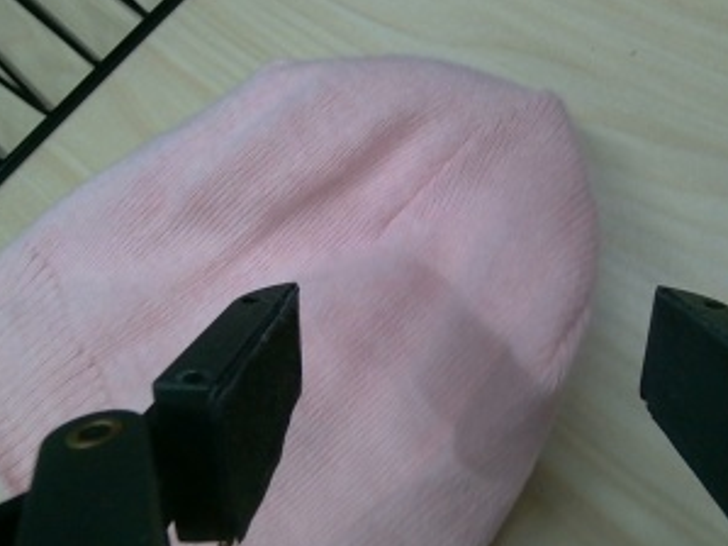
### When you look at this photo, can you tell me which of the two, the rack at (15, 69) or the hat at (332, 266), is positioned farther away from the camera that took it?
rack

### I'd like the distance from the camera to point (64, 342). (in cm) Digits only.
19.5

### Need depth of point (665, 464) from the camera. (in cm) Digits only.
13.8

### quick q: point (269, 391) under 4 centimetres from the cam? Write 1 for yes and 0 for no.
0

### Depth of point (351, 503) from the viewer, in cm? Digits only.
14.9

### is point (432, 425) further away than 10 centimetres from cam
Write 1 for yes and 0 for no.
1

